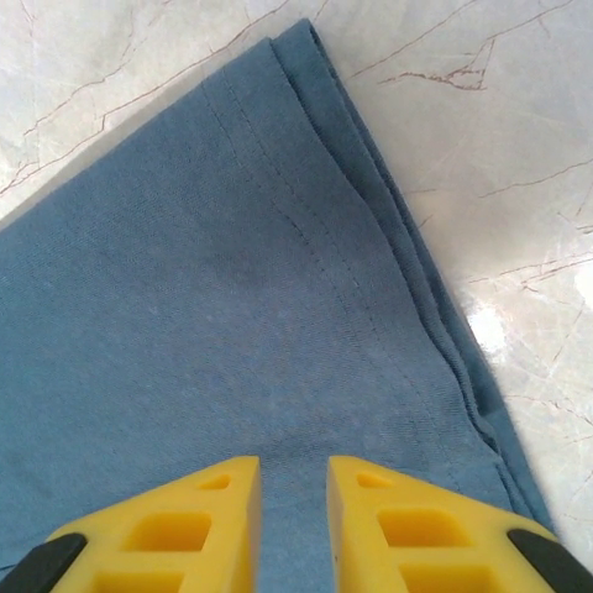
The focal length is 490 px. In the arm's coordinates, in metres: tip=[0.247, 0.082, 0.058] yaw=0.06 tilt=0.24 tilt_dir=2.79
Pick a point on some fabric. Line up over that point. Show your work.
Fabric: at (225, 293)
Spot straight below the gripper: (328, 361)
Error right in the image: about -0.030 m
Error up in the image: about 0.019 m
Image right, in the arm's axes = (cos(yaw), sin(yaw)) = (cos(0.06), sin(0.06)) = (0.998, 0.060)
Image up, in the arm's axes = (-sin(yaw), cos(yaw)) = (-0.060, 0.998)
Move = error right * image right + error up * image up = -0.030 * (0.998, 0.060) + 0.019 * (-0.060, 0.998) = (-0.031, 0.017) m
New position = tip + move = (0.247, 0.082) + (-0.031, 0.017) = (0.216, 0.099) m
Length of the move = sqrt((-0.031)^2 + 0.017^2) = 0.035 m
Lined up already (within 0.02 m)? 0.035 >= 0.02, so no
